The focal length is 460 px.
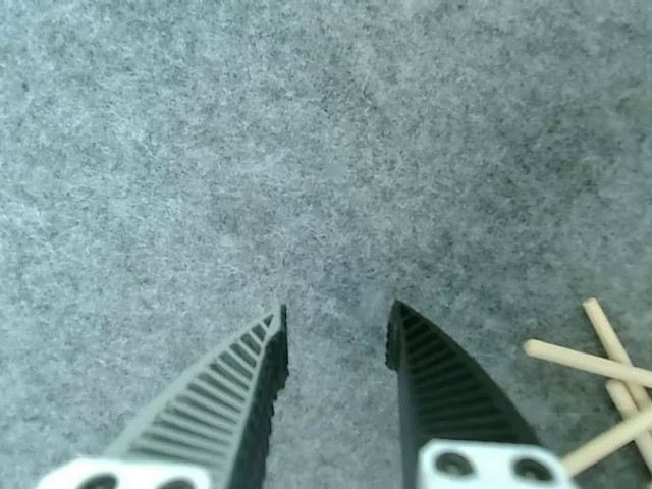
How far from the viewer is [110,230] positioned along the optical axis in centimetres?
15.4

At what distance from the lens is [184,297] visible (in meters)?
0.155

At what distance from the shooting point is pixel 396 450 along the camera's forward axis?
159 millimetres

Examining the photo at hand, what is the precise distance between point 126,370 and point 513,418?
12.5cm

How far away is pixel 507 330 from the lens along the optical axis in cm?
15.8

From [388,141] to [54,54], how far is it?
113mm

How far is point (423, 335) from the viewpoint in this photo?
113 millimetres

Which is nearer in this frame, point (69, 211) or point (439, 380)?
point (439, 380)

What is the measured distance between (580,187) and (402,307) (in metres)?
0.080

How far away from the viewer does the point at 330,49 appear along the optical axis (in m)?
0.152

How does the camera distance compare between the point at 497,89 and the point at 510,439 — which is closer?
the point at 510,439

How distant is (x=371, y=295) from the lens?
0.513ft

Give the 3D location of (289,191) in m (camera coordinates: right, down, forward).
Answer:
(-0.012, -0.018, 0.154)

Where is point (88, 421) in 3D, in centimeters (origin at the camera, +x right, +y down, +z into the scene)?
(-8.0, 5.9, 15.6)

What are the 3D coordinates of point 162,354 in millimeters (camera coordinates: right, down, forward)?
(-55, 37, 156)

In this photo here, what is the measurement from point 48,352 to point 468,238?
0.147 m

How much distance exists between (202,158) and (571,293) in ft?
0.437

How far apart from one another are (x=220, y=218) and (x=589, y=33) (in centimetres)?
13.9

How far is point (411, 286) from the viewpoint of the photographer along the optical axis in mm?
157

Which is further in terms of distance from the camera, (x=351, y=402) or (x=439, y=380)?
(x=351, y=402)

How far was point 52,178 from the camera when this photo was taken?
152 mm
